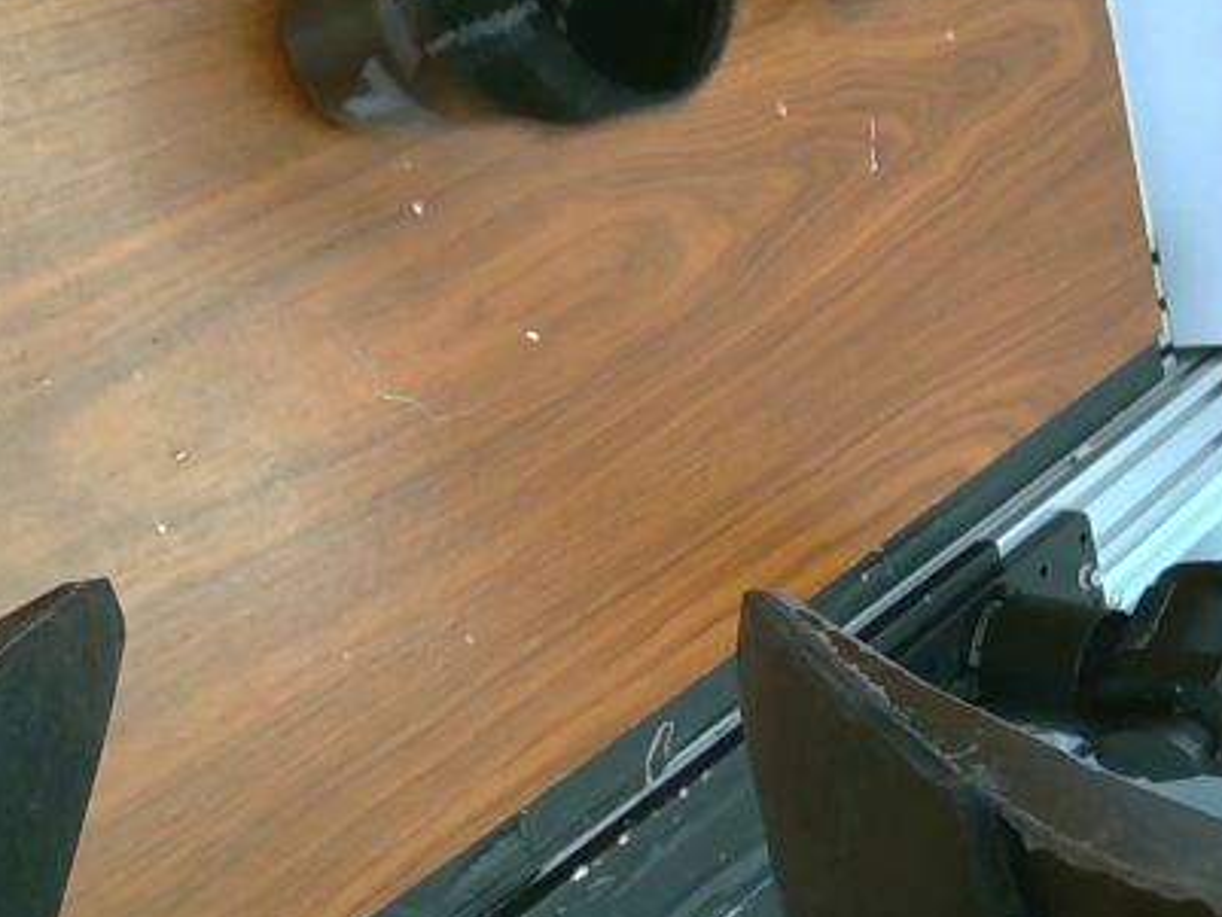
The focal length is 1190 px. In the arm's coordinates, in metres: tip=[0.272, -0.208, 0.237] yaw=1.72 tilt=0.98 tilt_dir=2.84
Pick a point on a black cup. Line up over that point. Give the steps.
Black cup: pixel (534, 19)
Where the gripper would land: (15, 491)
Offset right in the image ≈ 0.089 m
Offset up in the image ≈ 0.117 m
Image right, in the arm's axes = (cos(yaw), sin(yaw)) = (cos(1.72), sin(1.72)) = (-0.149, 0.989)
Image up, in the arm's axes = (-sin(yaw), cos(yaw)) = (-0.989, -0.149)
Move = offset right × image right + offset up × image up = 0.089 × (-0.149, 0.989) + 0.117 × (-0.989, -0.149) = (-0.129, 0.071) m
New position = tip + move = (0.272, -0.208) + (-0.129, 0.071) = (0.143, -0.137) m
Length of the move = √((-0.129)² + 0.071²) = 0.147 m
Lined up to begin with (within 0.02 m)? 0.147 ≥ 0.02, so no
